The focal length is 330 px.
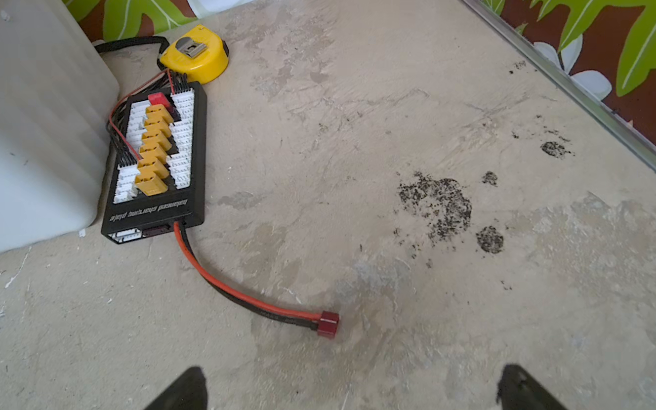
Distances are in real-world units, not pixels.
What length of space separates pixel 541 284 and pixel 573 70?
26.7cm

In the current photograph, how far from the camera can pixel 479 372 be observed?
18.9 cm

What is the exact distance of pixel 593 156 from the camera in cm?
24.3

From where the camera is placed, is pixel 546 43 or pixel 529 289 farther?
pixel 546 43

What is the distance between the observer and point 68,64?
0.273m

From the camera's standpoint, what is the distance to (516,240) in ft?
0.727

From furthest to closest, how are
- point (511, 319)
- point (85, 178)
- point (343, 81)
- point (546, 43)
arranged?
point (546, 43), point (343, 81), point (85, 178), point (511, 319)

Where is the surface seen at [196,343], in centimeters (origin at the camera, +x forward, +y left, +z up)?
(22.2, 8.2, -8.2)

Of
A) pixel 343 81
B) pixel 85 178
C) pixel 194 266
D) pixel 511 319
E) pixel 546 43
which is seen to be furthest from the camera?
pixel 546 43

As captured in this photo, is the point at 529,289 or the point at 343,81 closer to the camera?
the point at 529,289

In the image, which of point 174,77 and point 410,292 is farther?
point 174,77

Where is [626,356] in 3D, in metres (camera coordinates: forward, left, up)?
(0.181, -0.172, -0.081)

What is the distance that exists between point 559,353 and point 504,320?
3.3 cm

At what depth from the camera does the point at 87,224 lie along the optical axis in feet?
0.881

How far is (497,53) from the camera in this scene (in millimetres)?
310

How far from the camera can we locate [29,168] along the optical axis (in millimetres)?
218

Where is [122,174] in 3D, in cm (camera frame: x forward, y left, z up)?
(27.6, 16.1, 2.3)

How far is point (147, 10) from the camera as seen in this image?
0.412 meters

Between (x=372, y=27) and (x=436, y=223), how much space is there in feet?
0.748

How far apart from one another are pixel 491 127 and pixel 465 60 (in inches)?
3.24

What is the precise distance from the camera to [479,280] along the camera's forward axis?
21.3 cm

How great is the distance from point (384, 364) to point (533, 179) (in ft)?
0.550

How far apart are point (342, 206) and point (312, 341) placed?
92mm
